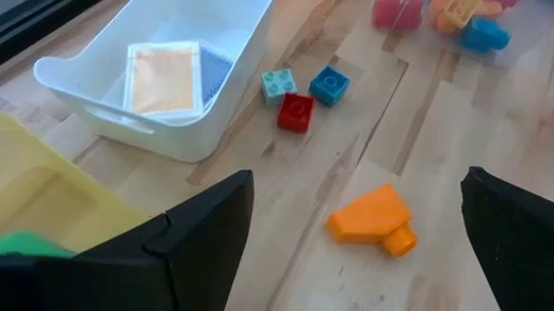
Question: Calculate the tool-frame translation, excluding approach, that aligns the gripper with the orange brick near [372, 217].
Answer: It's 3.0 centimeters right and 12.0 centimeters down.

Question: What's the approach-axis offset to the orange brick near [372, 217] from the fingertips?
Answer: The orange brick near [372, 217] is 15.0 centimeters ahead.

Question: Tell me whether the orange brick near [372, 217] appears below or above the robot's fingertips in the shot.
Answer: In the shot, the orange brick near [372, 217] is below the robot's fingertips.

